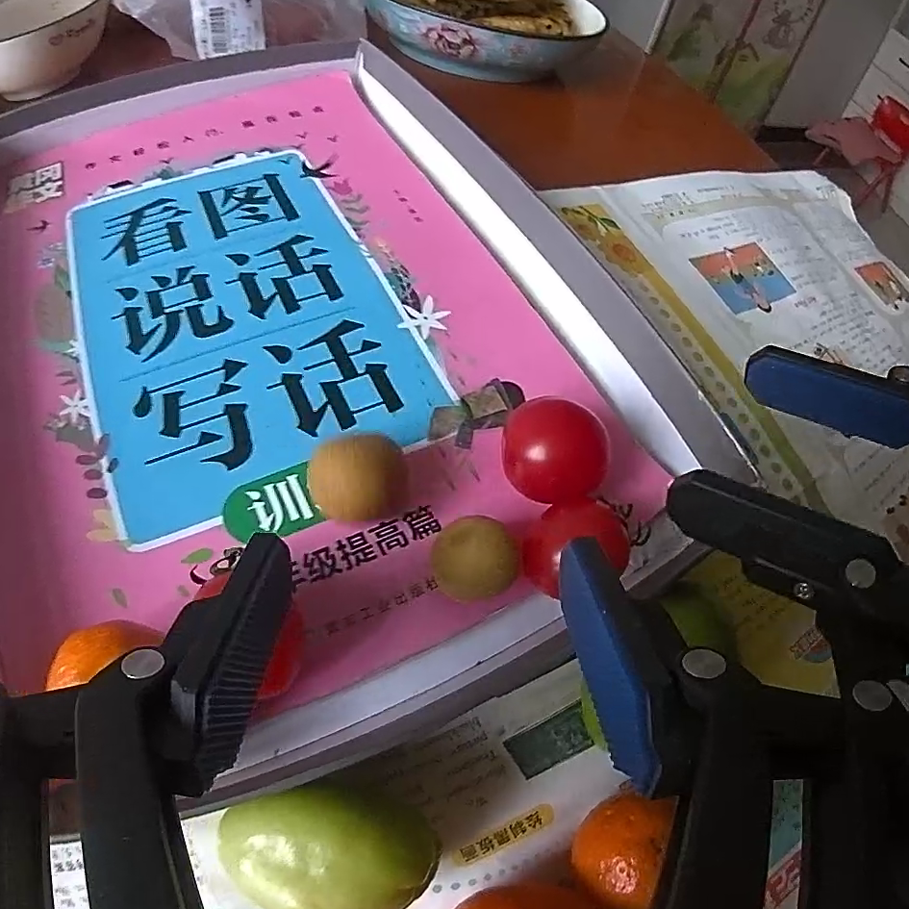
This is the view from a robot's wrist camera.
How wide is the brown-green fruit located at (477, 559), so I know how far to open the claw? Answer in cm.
Somewhere near 2.3 centimetres.
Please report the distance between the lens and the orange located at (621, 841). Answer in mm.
Looks like 108 millimetres.
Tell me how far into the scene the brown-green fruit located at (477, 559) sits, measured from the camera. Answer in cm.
Around 14.6 centimetres.
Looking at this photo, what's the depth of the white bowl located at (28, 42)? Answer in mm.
Around 249 millimetres.
